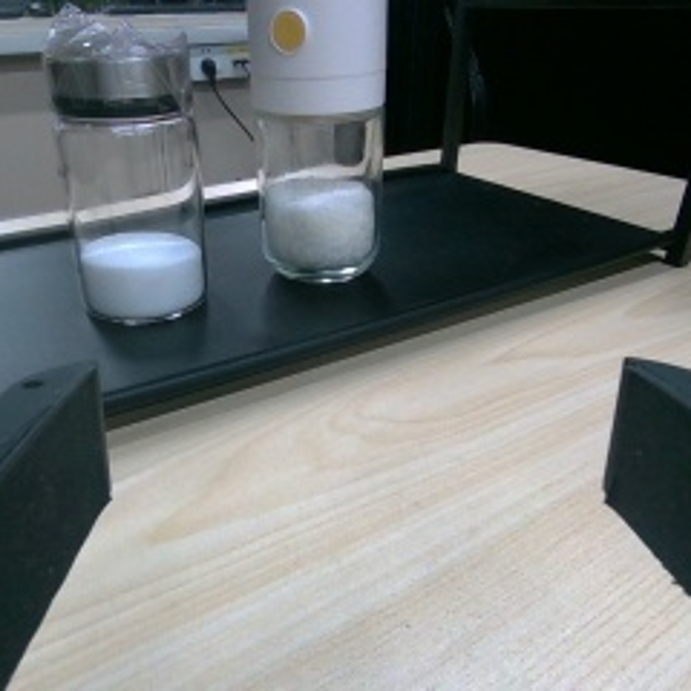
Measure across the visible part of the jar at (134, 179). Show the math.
Real span ≈ 5.1 cm
Edges: (69, 188), (197, 171)
Span in pixels = √((197 - 69)² + (188 - 171)²) = 129 px
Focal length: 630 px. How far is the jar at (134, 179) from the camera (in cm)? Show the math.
Depth = focal length × real span / span in pixels = 630 × 5.1 / 129 = 24.9 cm
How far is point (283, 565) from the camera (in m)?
0.168
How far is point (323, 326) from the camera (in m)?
0.271
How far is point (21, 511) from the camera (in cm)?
7.3
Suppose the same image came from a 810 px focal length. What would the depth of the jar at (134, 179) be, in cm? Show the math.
Depth = focal length × real span / span in pixels = 810 × 5.1 / 129 = 32.0 cm
